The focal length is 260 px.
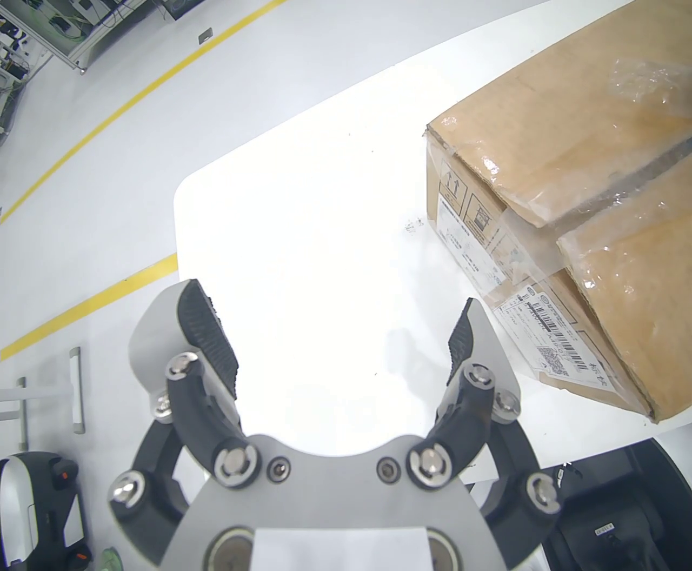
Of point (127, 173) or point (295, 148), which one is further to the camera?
point (127, 173)

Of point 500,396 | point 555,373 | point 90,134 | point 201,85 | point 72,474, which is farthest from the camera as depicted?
point 90,134

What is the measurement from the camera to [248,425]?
371mm

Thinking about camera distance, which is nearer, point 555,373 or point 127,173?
point 555,373

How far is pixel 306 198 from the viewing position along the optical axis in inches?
16.22

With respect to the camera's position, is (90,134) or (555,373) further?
(90,134)

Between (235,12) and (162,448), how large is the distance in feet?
8.256

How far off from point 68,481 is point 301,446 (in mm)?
1679

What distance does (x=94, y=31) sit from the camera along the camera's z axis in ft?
6.300

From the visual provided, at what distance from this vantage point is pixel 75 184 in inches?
68.61

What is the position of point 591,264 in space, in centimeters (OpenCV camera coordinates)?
(14.1, -1.3, 13.5)

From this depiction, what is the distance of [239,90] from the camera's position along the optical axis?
1401 millimetres

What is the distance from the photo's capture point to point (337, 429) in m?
0.335

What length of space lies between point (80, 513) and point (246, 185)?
6.265 ft

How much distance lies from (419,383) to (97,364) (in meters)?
1.729

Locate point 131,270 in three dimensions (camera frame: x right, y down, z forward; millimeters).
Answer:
(-1131, -100, 1370)

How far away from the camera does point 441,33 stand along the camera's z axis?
1099mm

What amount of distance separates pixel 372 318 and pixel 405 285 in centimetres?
6.2

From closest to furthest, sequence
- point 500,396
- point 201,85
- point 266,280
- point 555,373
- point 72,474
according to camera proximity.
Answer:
point 500,396 < point 555,373 < point 266,280 < point 72,474 < point 201,85

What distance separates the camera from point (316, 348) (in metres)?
0.363

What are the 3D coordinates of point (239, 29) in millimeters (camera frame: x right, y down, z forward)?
(-626, -1651, 1528)

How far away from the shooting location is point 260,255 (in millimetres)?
419

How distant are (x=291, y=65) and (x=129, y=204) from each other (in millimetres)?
1226
